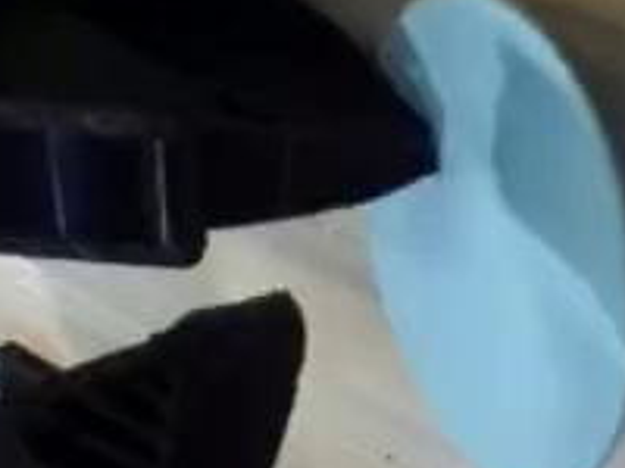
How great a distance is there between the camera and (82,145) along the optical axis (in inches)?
9.36

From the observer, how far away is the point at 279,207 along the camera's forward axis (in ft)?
0.828

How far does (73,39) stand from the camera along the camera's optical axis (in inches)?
9.99

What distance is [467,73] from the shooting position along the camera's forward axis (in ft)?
0.816

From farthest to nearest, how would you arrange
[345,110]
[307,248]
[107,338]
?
[107,338] > [307,248] > [345,110]

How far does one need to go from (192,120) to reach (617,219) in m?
0.086

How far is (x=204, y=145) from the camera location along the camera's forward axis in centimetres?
23.8

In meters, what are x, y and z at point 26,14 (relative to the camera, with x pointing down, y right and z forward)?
(-0.047, -0.059, 0.262)

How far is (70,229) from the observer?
24.7cm

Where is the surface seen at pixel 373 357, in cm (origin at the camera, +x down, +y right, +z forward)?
(3.8, 1.9, 35.6)

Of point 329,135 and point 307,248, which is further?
point 307,248

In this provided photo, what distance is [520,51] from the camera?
225mm

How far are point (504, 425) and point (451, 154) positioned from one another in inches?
2.58

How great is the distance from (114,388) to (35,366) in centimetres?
37.4

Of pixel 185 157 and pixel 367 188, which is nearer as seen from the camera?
pixel 185 157

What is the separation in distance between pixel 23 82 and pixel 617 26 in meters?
0.119

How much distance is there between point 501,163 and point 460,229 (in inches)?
1.08

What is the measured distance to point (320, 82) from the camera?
266mm

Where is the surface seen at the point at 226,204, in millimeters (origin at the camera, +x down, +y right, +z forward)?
(-6, -17, 246)

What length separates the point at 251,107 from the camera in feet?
0.814

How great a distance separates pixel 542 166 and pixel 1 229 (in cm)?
11.1

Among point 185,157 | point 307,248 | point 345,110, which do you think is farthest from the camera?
point 307,248
